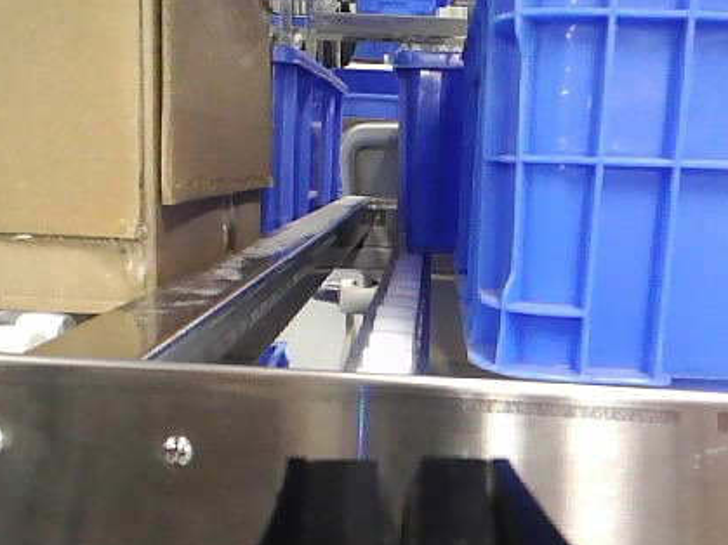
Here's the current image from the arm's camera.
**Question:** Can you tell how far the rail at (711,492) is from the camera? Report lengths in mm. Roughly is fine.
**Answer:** approximately 258mm

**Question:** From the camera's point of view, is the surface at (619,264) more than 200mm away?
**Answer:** yes

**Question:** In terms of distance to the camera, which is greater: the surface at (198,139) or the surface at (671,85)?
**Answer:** the surface at (198,139)

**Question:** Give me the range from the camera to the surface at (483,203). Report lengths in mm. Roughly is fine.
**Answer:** approximately 338mm

